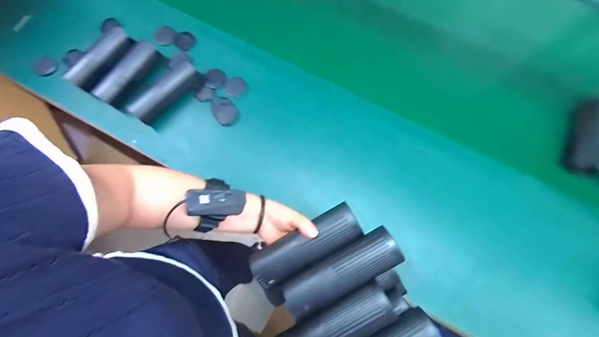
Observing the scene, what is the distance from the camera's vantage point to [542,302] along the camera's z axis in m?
0.662

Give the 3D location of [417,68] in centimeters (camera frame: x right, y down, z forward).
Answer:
(37.0, -31.3, 87.4)

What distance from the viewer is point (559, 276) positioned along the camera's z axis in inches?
26.22

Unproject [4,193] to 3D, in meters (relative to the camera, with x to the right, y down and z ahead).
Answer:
(-0.184, 0.015, 0.174)

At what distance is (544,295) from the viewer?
0.667 m

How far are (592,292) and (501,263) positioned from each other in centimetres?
17.1

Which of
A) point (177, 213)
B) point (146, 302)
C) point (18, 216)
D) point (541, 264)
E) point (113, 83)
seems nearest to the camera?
point (18, 216)

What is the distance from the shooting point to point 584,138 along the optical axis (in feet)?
1.921

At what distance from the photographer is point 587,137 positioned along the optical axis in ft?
1.907

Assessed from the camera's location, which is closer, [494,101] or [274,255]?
[274,255]

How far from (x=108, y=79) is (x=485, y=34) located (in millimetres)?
1016

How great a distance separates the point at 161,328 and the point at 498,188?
0.931 m

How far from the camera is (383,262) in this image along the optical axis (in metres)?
0.365

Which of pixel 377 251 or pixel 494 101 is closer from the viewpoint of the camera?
pixel 377 251

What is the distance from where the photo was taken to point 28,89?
66.5 centimetres

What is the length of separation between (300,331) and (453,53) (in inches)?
34.42

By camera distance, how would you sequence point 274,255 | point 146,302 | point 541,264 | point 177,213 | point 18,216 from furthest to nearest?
1. point 541,264
2. point 274,255
3. point 177,213
4. point 146,302
5. point 18,216

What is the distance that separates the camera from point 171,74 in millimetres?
609

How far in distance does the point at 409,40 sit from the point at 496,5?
0.257 m

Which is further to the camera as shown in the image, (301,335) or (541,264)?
(541,264)

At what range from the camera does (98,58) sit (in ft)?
2.057

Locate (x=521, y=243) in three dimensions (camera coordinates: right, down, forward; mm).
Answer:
(591, 200, 744)

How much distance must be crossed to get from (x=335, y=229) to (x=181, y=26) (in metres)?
0.780
